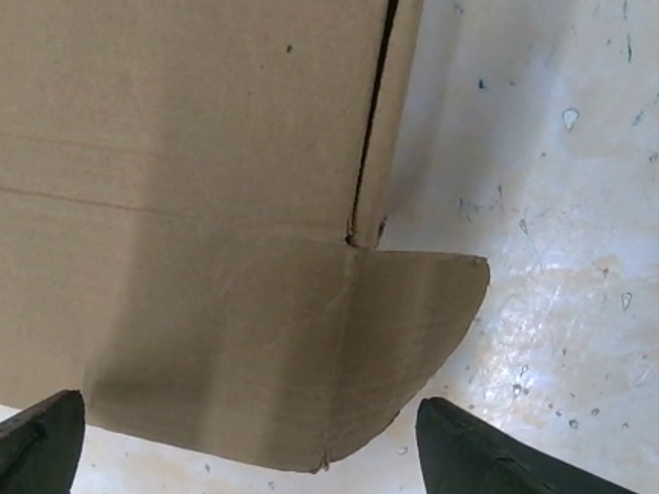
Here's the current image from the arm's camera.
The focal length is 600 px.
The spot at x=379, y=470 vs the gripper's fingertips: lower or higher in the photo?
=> lower
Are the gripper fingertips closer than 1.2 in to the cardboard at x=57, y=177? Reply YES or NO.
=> NO
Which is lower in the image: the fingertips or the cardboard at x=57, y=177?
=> the fingertips
